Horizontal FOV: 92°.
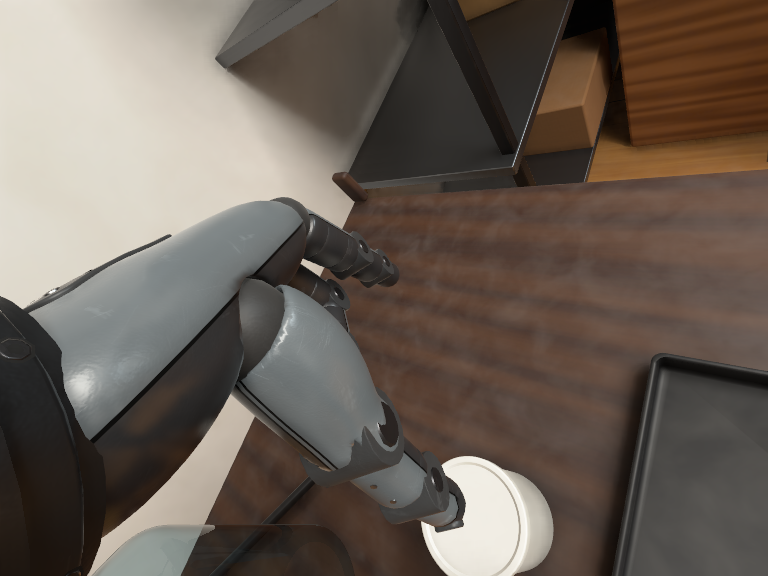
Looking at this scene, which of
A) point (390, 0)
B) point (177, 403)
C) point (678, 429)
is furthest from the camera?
point (390, 0)

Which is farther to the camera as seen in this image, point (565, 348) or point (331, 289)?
point (565, 348)

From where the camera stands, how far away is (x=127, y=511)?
0.203 ft

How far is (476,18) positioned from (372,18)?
0.308 metres

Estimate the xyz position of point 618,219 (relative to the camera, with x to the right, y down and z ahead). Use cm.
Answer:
(28.7, -8.4, 45.7)

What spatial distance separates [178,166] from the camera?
0.771m

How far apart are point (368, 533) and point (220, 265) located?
0.486 meters

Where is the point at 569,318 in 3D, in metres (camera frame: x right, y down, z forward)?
(0.218, 0.036, 0.437)

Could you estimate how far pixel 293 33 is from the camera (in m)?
0.934

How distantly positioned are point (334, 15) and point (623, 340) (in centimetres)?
108.8

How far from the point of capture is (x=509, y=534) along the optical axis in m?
0.293

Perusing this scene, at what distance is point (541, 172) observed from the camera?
1263 mm

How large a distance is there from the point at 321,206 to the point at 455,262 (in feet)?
1.954

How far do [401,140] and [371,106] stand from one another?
218 millimetres

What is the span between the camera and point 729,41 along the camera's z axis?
3.074 feet

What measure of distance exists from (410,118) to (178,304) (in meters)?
1.107

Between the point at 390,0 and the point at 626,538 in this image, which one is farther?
the point at 390,0

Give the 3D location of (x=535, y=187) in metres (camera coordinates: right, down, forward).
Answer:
(0.224, -0.148, 0.550)

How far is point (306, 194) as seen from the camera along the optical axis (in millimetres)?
1014

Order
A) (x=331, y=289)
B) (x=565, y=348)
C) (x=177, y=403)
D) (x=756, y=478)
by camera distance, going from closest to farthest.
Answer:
(x=177, y=403) < (x=331, y=289) < (x=756, y=478) < (x=565, y=348)

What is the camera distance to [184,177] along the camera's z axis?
0.782 meters

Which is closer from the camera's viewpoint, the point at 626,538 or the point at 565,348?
the point at 626,538

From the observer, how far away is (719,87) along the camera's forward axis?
1.041 metres
